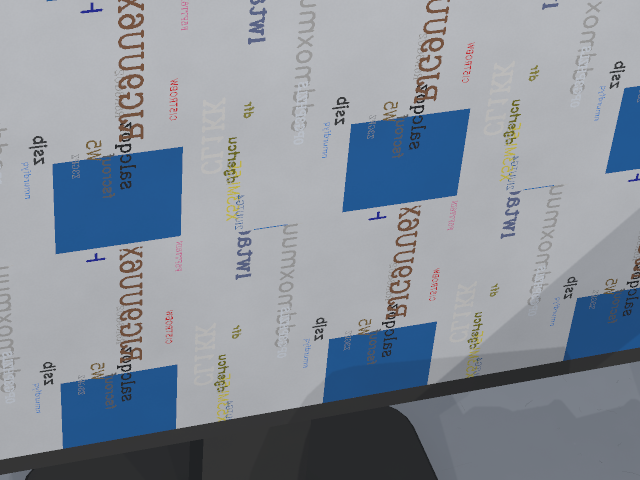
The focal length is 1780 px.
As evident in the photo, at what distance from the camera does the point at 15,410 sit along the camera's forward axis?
80.5cm

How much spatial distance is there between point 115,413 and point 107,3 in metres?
0.23

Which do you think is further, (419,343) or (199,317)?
(419,343)

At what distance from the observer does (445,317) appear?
0.85 metres

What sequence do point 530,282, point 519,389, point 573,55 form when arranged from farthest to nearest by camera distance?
point 519,389 > point 530,282 > point 573,55

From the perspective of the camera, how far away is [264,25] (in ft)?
2.31

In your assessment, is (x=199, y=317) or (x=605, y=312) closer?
(x=199, y=317)

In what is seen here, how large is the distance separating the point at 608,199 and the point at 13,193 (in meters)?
0.28

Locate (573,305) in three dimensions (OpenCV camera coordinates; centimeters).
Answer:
(12.4, 3.2, 87.2)

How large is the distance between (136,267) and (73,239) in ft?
0.11

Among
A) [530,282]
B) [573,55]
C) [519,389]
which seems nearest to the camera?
[573,55]

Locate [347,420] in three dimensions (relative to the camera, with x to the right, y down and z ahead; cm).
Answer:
(1.5, 10.1, 99.7)

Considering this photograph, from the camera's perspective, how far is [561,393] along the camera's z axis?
3.408ft

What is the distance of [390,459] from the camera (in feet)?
3.21

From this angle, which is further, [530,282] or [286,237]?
[530,282]

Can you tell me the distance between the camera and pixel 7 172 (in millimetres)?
715

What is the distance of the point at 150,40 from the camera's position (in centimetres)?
69.3

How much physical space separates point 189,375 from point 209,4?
0.20 meters

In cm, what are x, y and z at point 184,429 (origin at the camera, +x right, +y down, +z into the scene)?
(-6.4, 9.0, 84.8)

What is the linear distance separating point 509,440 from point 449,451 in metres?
0.04

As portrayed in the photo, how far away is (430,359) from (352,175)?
0.13 meters

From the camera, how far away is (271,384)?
84.4cm

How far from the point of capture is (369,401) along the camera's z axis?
0.87 metres
